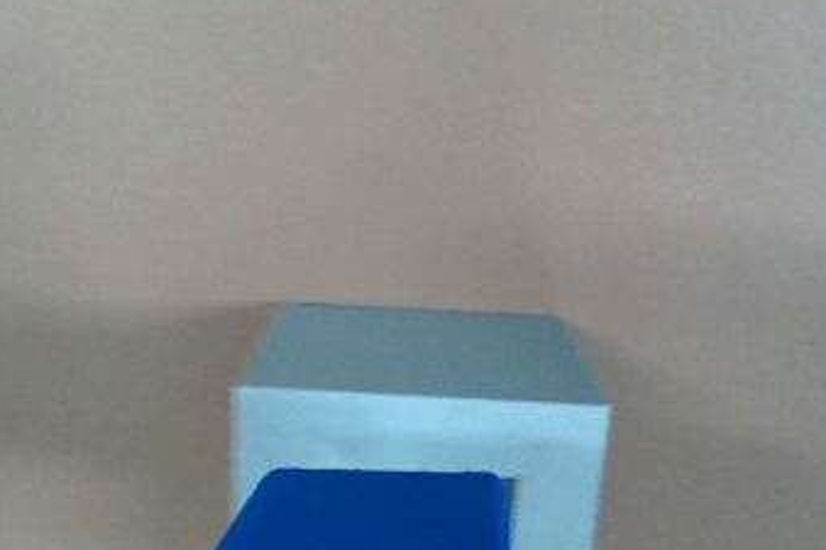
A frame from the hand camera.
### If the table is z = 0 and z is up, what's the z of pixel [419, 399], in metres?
0.077 meters

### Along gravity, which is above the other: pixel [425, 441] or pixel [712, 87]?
Pixel [425, 441]

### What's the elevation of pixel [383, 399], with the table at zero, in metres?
0.077 meters

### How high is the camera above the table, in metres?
0.289 meters

